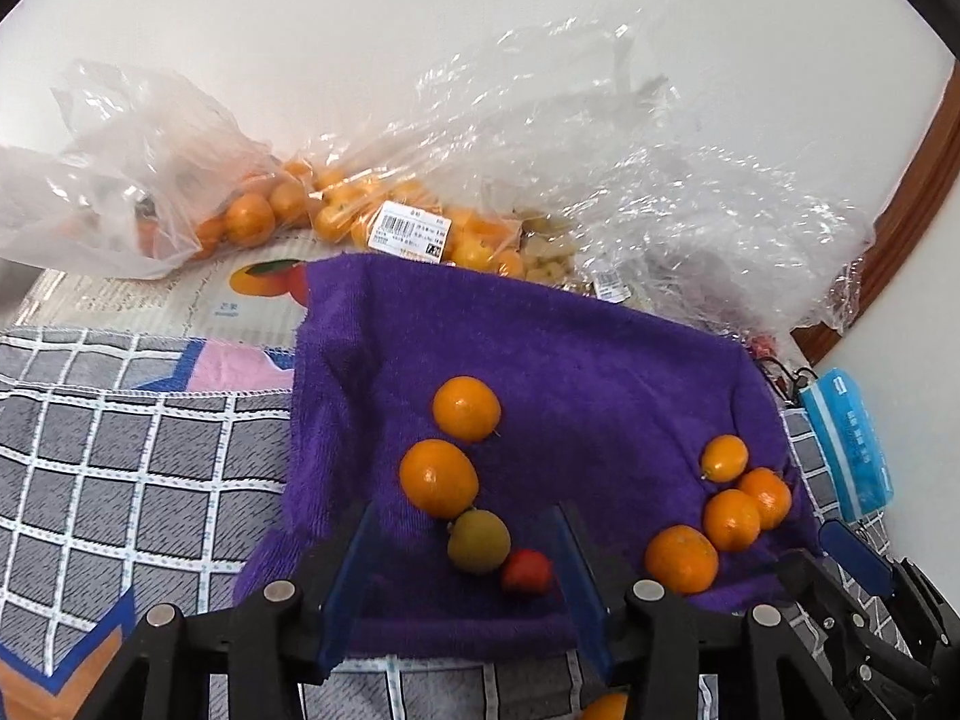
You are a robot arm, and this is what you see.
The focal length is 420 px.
Does the kiwi-like brown-green fruit at (479,544) need to move down or up in the image so that it reaches the purple towel at (615,400)?
up
Okay, so there's the purple towel at (615,400). Is the orange at (437,477) closer to the camera than that, or farther?
closer
With respect to the kiwi-like brown-green fruit at (479,544), where is the purple towel at (615,400) in depth from the camera: farther or closer?
farther
In the camera view, which way is the orange at (437,477) from the purple towel at (615,400): left or right?
left
